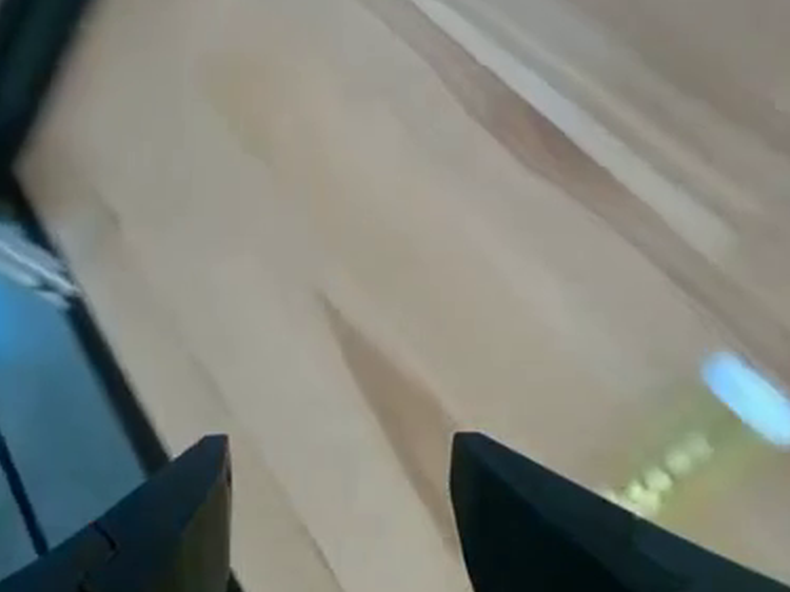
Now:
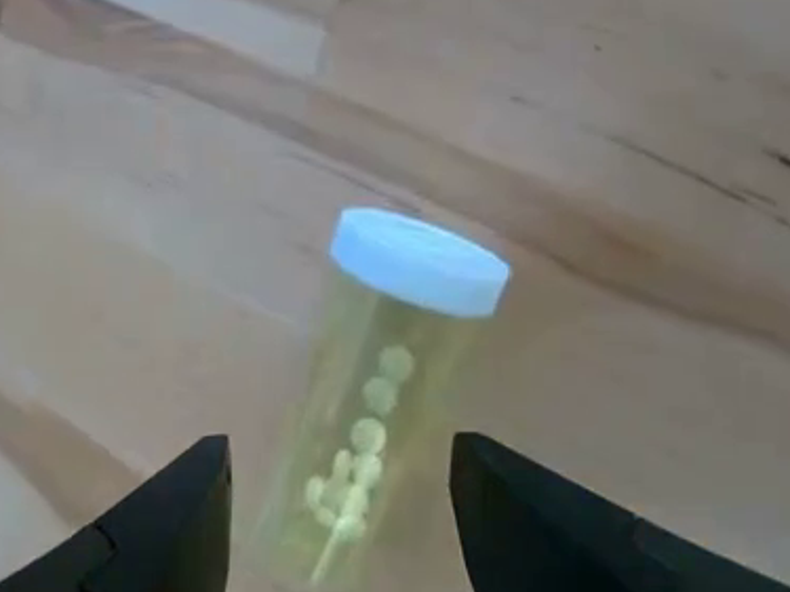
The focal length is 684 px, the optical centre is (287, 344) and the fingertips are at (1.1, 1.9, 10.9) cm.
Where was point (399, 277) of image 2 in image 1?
[736, 403]
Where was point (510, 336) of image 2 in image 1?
out of view
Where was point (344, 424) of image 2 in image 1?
[642, 465]
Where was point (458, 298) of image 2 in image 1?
[771, 428]
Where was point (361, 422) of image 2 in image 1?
[655, 469]
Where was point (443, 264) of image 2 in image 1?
[768, 407]
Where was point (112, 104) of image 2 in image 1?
[561, 216]
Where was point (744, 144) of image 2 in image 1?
out of view
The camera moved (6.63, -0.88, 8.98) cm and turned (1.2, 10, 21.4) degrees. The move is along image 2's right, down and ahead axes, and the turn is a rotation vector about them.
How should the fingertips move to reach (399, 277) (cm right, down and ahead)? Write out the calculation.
In image 1: (736, 403)
Lens distortion: small
With the camera's turn undone = (736, 403) rotated by (-1.2, -10, -21.4) degrees = (578, 279)
Parallax in x = 578 - 399 = 179 px
Pixels from centre = 578 - 287 = 291 px
Depth = (focal length * move right - pixels from centre * move ahead) / parallax = (684 * 6.63 - 291 * 8.98) / 179 = (4534.92 - 2613.18) / 179 = 1921.74 / 179 = 10.7 cm
Right of the camera = (x - centre x) * depth / focal length = (399 - 287) * 10.7 / 684 = 1.8 cm
Down from the camera = (y - centre y) * depth / focal length = (277 - 344) * 10.7 / 684 = -1.0 cm
From the fingertips = (right, down, depth) - fingertips = (1.8, -1.0, 10.7) - (1.1, 1.9, 10.9) = (0.7, -2.9, -0.2) cm
If I closed now, would that point be between the fingertips? no
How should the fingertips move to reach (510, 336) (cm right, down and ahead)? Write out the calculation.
In image 1: out of view, so can't triangulate
Depth by eye: about 11.2 cm
Right of the camera = (x - centre x) * depth / focal length = (510 - 287) * 11.2 / 684 = 3.7 cm
Down from the camera = (y - centre y) * depth / focal length = (336 - 344) * 11.2 / 684 = -0.1 cm
From the fingertips = (right, down, depth) - fingertips = (3.7, -0.1, 11.2) - (1.1, 1.9, 10.9) = (2.6, -2.0, 0.3) cm
If I closed now, would that point be between the fingertips? maybe
